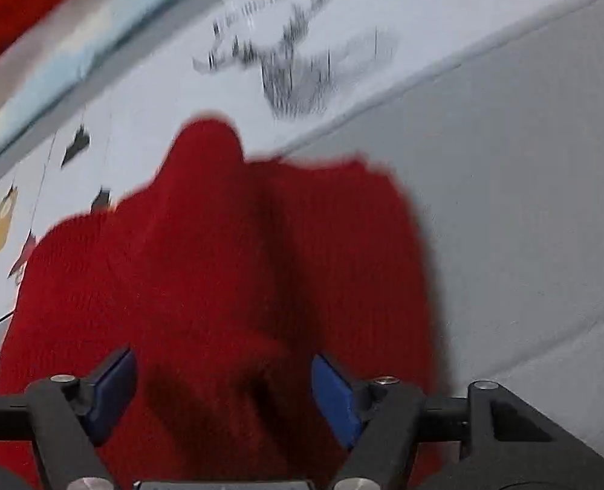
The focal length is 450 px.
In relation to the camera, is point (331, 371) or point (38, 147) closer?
point (331, 371)

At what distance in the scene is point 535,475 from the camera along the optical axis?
0.059m

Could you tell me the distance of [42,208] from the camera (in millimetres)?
496

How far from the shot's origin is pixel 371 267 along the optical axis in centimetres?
19.7

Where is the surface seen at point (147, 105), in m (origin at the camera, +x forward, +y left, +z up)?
(0.477, 0.172, 0.161)

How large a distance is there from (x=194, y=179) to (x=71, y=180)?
1.223 ft

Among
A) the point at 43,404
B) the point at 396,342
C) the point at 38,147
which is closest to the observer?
the point at 43,404

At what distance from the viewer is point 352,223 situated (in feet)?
0.692

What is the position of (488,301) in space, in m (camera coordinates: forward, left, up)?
(0.213, -0.094, -0.027)

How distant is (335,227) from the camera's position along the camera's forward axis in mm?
209

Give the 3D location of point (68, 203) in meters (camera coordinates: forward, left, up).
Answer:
(0.466, 0.265, 0.049)

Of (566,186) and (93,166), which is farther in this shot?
(93,166)

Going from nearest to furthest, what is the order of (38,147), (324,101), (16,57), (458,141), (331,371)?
1. (331,371)
2. (458,141)
3. (324,101)
4. (38,147)
5. (16,57)

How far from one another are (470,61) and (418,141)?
7.8 centimetres

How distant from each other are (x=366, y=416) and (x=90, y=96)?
64.3cm

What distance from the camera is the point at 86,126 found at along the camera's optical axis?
0.542 m

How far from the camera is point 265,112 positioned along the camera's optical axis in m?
0.364

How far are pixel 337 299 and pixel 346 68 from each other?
226mm

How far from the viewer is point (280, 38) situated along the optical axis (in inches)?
16.01

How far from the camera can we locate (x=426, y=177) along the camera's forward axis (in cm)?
26.2

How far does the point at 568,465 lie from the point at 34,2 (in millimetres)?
933

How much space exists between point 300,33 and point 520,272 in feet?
0.991

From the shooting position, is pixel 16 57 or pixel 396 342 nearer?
pixel 396 342
